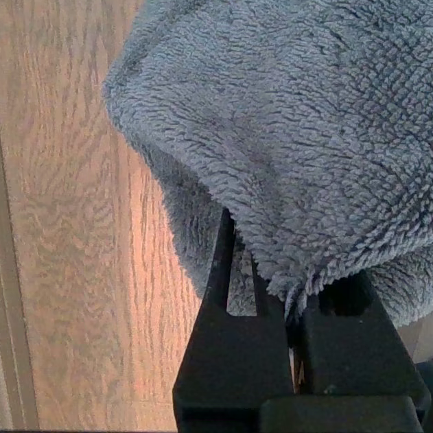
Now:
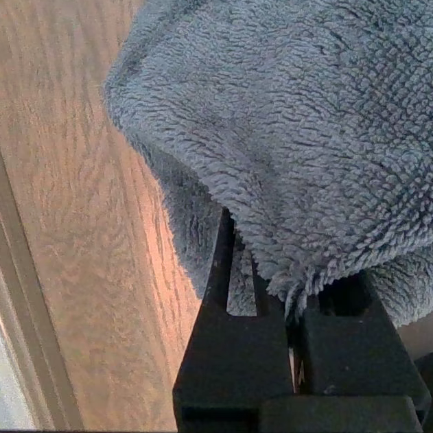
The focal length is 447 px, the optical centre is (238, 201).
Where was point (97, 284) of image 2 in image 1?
[73, 255]
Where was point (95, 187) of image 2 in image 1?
[88, 157]
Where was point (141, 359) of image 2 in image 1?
[105, 337]
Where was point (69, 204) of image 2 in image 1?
[58, 170]
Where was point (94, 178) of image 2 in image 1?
[88, 148]
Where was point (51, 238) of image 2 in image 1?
[34, 201]
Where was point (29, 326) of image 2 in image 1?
out of view
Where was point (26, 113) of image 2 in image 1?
[29, 70]
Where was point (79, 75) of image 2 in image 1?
[90, 41]
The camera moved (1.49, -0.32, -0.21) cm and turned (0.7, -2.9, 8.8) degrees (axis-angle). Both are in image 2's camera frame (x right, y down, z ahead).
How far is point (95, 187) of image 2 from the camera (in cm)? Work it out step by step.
Same point in image 1: (88, 157)
Lens distortion: small
With the camera's turn undone = (88, 157) rotated by (-0.7, 2.9, -8.8) degrees = (108, 184)
Shift in x = 108 - 95 = 13 px
Pixels from centre = 108 - 238 = -130 px
Depth = (focal length · move right - pixels from centre · move ahead) / shift = (447 · 1.49 - (-130) · (-0.21)) / 13 = (666.03 - 27.3) / 13 = 638.73 / 13 = 49.1 cm
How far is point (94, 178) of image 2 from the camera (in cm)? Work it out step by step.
Same point in image 1: (88, 148)
Lens distortion: small
With the camera's turn undone = (88, 148) rotated by (-0.7, 2.9, -8.8) degrees = (107, 176)
Shift in x = 107 - 94 = 13 px
Pixels from centre = 107 - 238 = -131 px
Depth = (focal length · move right - pixels from centre · move ahead) / shift = (447 · 1.49 - (-131) · (-0.21)) / 13 = (666.03 - 27.51) / 13 = 638.52 / 13 = 49.1 cm
